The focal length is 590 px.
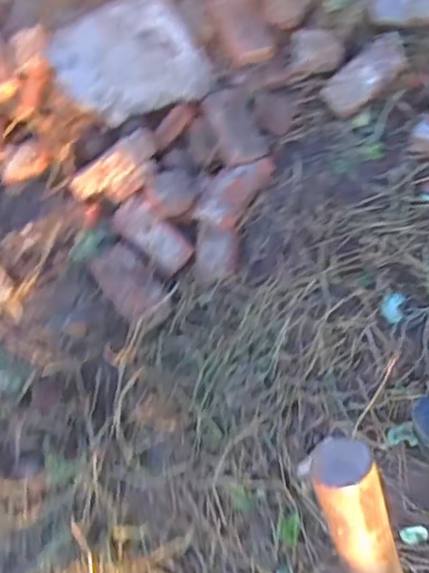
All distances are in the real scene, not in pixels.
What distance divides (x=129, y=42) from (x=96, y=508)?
47.95 inches

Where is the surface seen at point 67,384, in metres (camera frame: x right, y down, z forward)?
(-0.355, 0.243, 1.530)

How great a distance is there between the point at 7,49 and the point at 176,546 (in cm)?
141.0

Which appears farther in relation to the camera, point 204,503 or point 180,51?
point 180,51

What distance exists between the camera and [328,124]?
1762 mm

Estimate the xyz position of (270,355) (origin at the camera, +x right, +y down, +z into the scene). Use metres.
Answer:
(0.144, 0.171, 1.469)

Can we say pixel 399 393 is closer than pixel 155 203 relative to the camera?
Yes

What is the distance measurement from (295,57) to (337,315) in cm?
81.2

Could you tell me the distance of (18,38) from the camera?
5.589ft

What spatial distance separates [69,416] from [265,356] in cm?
50.6

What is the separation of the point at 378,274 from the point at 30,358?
914 millimetres

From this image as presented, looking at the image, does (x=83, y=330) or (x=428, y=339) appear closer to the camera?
(x=428, y=339)

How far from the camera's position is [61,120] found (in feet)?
5.722

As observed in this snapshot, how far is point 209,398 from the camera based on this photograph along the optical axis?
1.475m

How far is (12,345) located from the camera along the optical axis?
62.77 inches

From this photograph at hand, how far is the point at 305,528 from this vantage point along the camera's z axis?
1261 mm

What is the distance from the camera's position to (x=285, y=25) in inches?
71.51

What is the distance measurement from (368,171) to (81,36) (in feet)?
2.831

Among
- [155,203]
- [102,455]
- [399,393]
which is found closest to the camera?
[399,393]

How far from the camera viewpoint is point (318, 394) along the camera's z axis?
1.371 meters

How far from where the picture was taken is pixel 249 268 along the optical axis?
5.212 ft

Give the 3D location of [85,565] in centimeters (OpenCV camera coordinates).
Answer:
(-26.8, 59.5, 131.2)

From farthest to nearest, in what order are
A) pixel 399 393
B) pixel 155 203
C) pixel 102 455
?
pixel 155 203 → pixel 102 455 → pixel 399 393
